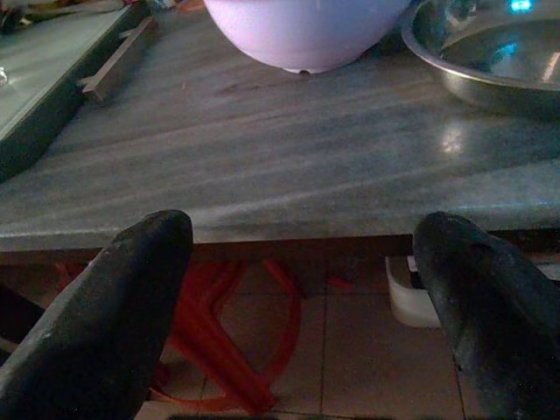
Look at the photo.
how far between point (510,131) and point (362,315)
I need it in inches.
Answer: 30.1 in.
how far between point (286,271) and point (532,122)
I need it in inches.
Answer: 29.7 in.
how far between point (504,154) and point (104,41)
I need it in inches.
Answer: 13.4 in.
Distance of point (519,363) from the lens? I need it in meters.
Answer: 0.061 m.
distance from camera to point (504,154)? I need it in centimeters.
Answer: 15.2 cm.
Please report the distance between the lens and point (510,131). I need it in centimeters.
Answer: 16.0 cm.
